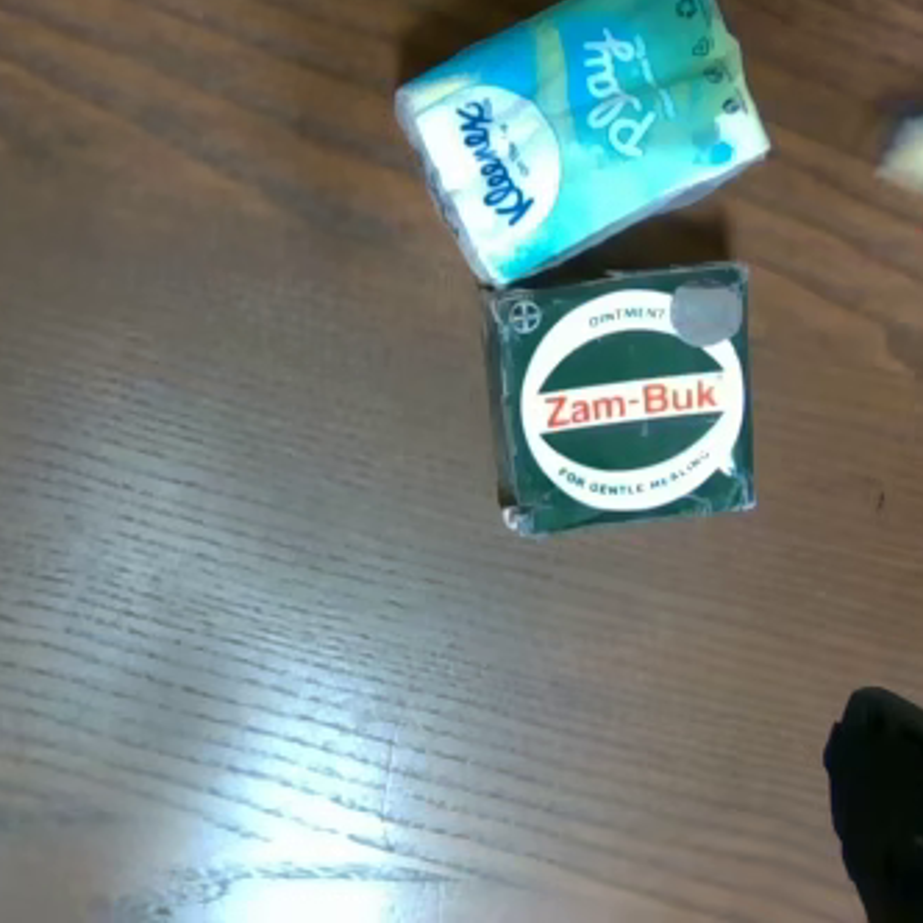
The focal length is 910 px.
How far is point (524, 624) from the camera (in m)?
0.261
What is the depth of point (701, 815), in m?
0.276
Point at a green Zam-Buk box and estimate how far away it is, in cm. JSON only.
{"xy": [618, 368], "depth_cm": 22.3}
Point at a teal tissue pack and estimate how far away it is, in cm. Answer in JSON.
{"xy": [582, 120], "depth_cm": 20.2}
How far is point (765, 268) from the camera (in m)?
0.243
